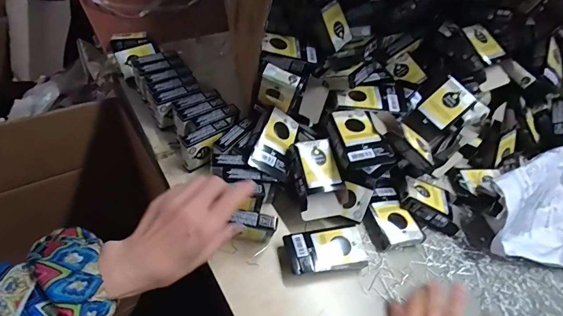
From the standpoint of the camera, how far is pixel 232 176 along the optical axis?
0.430 meters

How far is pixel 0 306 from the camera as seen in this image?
0.256 metres

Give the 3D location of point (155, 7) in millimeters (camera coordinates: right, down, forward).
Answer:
(-268, -315, 734)

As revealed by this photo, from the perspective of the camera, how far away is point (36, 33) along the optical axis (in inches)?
40.41

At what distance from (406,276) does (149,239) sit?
320mm

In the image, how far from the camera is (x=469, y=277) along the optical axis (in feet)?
1.510

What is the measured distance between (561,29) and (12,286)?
0.849m

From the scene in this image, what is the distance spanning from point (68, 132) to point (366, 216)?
1.795 ft

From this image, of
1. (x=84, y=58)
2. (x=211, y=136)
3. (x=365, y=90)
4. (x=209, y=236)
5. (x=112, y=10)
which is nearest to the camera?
(x=209, y=236)

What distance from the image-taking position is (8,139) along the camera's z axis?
558 millimetres

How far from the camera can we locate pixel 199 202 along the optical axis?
0.332 meters

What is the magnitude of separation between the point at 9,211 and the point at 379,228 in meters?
0.705

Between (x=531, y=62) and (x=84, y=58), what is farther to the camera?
(x=84, y=58)

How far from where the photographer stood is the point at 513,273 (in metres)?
0.474

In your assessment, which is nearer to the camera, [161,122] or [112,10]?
[161,122]

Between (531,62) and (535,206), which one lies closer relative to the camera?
(535,206)

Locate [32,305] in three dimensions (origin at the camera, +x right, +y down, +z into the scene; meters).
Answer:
(-0.201, 0.119, 0.260)

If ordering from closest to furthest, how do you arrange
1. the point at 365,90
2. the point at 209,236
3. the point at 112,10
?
the point at 209,236
the point at 365,90
the point at 112,10

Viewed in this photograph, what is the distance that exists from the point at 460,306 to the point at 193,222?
0.303 meters

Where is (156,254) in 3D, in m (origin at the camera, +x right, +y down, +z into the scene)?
(-0.115, 0.089, 0.306)

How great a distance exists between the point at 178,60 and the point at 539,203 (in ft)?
1.825

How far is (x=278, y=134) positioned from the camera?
47.1cm

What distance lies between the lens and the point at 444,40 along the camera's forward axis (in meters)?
0.565
